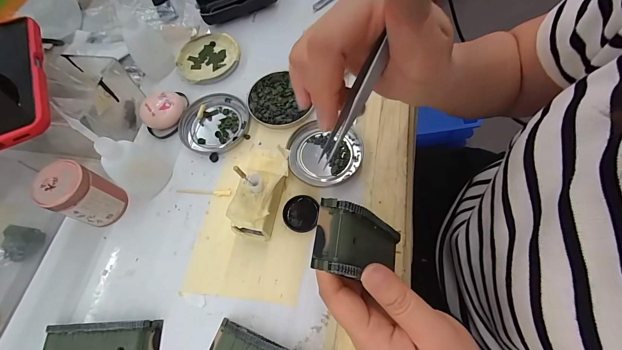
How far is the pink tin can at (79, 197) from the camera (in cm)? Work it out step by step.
Opposite edges: (35, 176), (126, 208)
Physical span ~ 9.1 cm
Span in the image = sqrt((126 - 35)**2 + (208 - 176)**2) = 96 px
Focal length ~ 300 px
Depth = focal length * physical span / span in the image = 300 * 9.1 / 96 = 28.4 cm
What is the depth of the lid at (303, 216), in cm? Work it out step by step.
Opposite edges: (300, 195), (300, 232)
Physical span ~ 3.7 cm
Span in the image = 232 - 195 = 37 px
Depth = focal length * physical span / span in the image = 300 * 3.7 / 37 = 30.0 cm
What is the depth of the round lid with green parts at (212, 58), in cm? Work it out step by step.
Opposite edges: (176, 58), (240, 58)
Physical span ~ 8.2 cm
Span in the image = 240 - 176 = 64 px
Depth = focal length * physical span / span in the image = 300 * 8.2 / 64 = 38.4 cm
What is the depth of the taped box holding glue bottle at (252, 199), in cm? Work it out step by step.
Opposite edges: (265, 149), (245, 236)
Physical span ~ 8.5 cm
Span in the image = sqrt((265 - 245)**2 + (236 - 149)**2) = 89 px
Depth = focal length * physical span / span in the image = 300 * 8.5 / 89 = 28.7 cm
